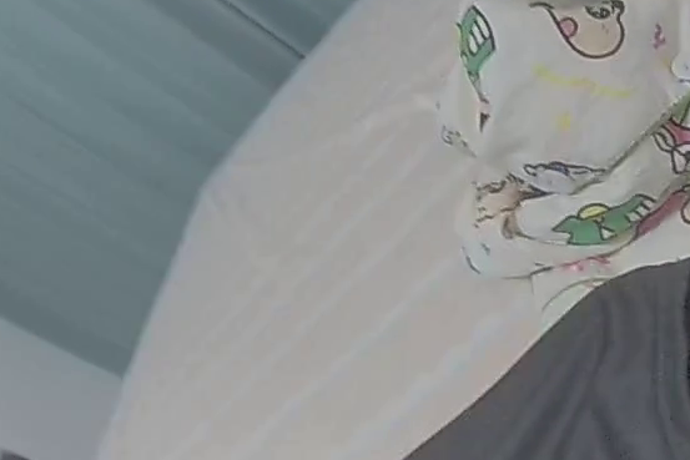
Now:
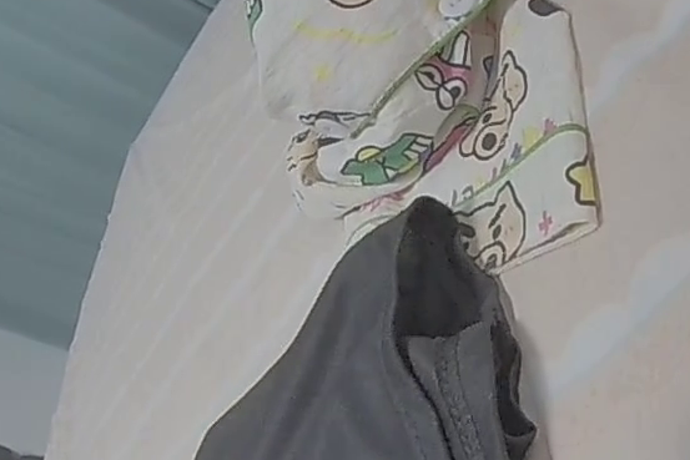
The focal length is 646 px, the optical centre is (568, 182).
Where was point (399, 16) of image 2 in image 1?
[640, 73]
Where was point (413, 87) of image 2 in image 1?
[651, 147]
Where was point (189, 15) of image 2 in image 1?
[278, 58]
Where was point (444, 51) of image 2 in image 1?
[678, 114]
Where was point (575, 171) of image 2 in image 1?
out of view
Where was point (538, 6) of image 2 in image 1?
out of view
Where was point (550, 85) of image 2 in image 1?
out of view
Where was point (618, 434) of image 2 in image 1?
out of view
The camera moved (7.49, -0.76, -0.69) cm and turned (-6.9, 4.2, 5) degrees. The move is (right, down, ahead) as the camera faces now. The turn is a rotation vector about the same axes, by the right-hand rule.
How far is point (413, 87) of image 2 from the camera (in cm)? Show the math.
In image 1: (651, 147)
Lens distortion: small
With the camera's turn undone = (651, 147) rotated by (6.9, -4.2, -5) degrees = (597, 63)
Parallax in x = 597 - 413 = 184 px
Pixels from centre = 597 - 568 = 29 px
Depth = (focal length · move right - pixels from centre · move ahead) / parallax = (646 · 7.49 - 29 · (-0.69)) / 184 = (4838.54 - (-20.01)) / 184 = 4858.55 / 184 = 26.4 cm
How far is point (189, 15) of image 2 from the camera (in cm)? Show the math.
In image 1: (278, 58)
Lens distortion: too large to triangulate
Depth ≈ 156.4 cm
